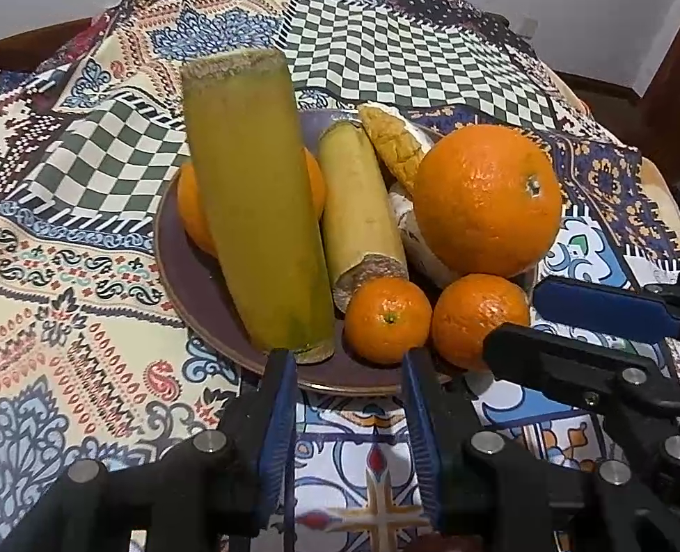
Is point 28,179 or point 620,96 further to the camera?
point 620,96

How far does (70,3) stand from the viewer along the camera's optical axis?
3.108ft

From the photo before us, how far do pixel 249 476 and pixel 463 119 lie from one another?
30.7 cm

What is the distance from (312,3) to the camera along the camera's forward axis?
390 mm

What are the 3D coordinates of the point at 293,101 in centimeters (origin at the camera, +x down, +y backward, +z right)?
(-5.4, -12.5, -1.5)

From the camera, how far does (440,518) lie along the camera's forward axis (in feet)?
0.22

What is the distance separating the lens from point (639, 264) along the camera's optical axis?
0.23 meters

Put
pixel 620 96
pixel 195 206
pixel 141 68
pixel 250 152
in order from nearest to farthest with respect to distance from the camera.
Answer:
pixel 250 152, pixel 195 206, pixel 141 68, pixel 620 96

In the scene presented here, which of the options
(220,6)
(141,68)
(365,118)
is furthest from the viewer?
(220,6)

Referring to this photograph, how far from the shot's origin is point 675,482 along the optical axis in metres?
0.06

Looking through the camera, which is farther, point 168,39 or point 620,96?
point 620,96

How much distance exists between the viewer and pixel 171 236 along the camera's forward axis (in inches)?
7.43

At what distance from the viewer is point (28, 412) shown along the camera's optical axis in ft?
0.43

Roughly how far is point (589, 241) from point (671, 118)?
2.02 m

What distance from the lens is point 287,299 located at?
5.69 inches

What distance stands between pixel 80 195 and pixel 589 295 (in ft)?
0.81

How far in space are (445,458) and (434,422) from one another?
1.1cm

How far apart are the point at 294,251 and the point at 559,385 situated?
9.1cm

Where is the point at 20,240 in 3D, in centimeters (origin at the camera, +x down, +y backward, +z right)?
(-1.5, -17.0, -16.0)

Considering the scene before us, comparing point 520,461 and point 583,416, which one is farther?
point 583,416

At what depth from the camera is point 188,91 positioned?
114 millimetres

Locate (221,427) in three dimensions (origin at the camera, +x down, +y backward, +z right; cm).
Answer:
(3.3, -8.8, -2.6)

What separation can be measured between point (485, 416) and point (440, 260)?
7.0 cm
